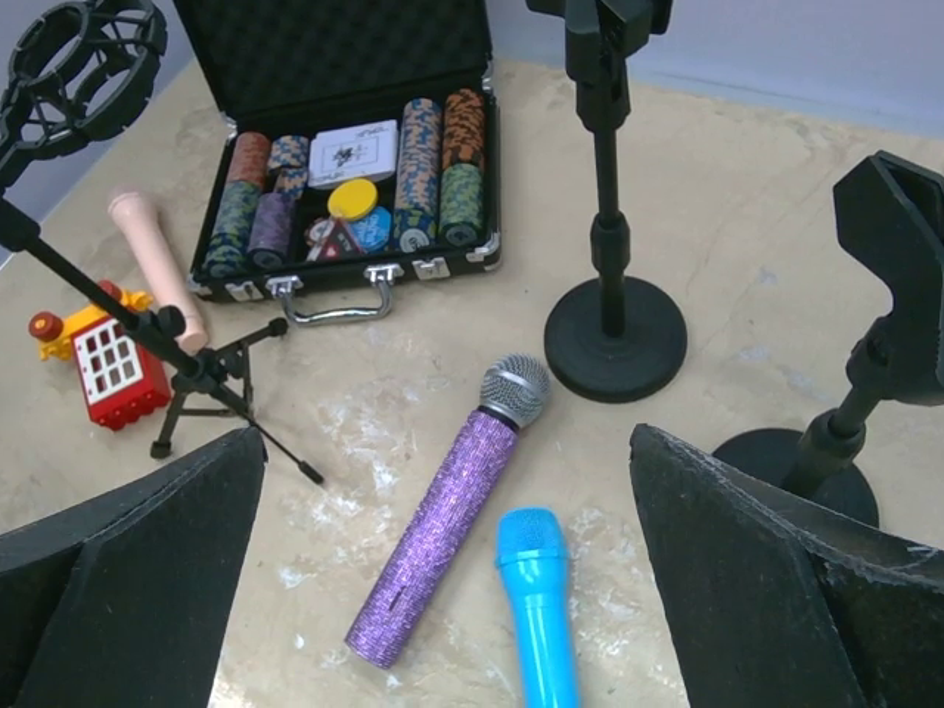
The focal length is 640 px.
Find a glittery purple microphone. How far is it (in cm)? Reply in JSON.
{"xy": [512, 390], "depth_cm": 46.2}
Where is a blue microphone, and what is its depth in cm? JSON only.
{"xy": [534, 556], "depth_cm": 40.3}
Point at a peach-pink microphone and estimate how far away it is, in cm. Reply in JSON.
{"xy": [134, 213], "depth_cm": 66.8}
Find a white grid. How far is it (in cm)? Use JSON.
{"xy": [108, 360], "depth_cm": 58.0}
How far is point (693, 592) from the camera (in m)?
0.108
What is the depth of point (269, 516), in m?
0.511
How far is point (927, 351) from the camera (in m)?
0.190
